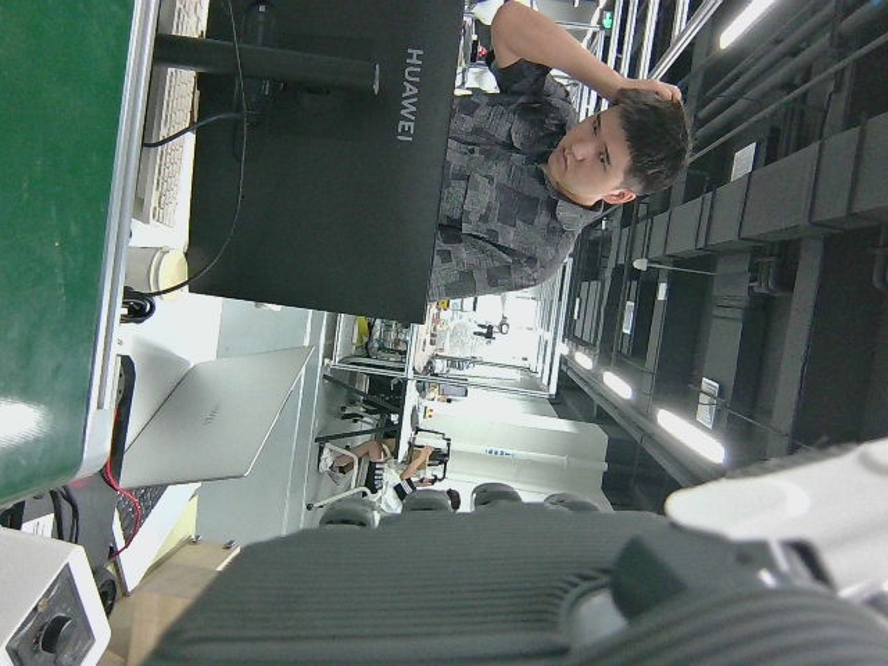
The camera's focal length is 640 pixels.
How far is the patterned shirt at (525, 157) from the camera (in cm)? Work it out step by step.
Actual size ≈ 38.9 cm
Opposite edges: (508, 290), (537, 64)
Size in the image = √((537 − 508)² + (290 − 64)²) = 228 px
Distance from the camera = focal length × actual size / size in the image = 640 × 38.9 / 228 = 109.2 cm
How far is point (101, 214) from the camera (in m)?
0.341
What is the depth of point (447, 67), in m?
0.757
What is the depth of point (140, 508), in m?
0.888
